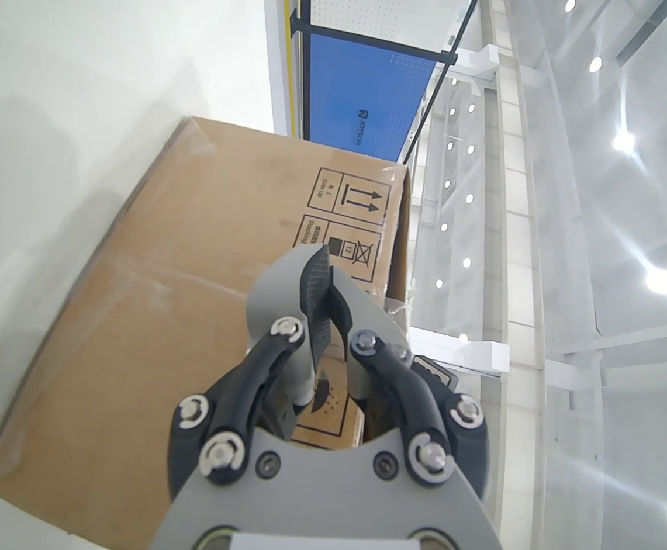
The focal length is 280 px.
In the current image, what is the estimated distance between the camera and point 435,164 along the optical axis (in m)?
6.06

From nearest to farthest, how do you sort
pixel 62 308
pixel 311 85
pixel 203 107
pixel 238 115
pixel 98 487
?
pixel 98 487
pixel 62 308
pixel 203 107
pixel 238 115
pixel 311 85

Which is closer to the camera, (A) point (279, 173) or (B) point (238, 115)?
(A) point (279, 173)

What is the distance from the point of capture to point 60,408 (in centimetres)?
11.7

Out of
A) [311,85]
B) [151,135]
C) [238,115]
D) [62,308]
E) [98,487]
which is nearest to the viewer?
[98,487]

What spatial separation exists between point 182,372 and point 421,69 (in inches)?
97.35

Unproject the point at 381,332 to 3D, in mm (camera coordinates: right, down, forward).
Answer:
(16, 20, 96)

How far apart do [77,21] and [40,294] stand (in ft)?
0.40

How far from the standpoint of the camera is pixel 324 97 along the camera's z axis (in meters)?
2.34

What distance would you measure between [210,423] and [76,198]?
0.447 feet

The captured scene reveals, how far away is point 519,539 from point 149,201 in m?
5.45

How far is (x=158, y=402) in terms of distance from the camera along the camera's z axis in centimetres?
12.3

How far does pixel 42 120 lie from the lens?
0.10m

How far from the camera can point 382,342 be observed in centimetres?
8.9

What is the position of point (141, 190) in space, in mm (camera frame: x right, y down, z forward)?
(-119, -52, 165)

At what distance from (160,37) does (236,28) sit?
10.4 centimetres

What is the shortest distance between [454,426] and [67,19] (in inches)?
7.95

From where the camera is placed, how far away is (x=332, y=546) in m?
0.05

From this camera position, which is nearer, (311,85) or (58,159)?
(58,159)

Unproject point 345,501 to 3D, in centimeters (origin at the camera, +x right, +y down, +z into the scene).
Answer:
(0.2, 4.4, 5.4)

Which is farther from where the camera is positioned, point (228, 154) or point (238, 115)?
point (238, 115)

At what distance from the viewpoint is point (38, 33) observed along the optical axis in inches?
3.57

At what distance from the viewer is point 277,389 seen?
0.275ft
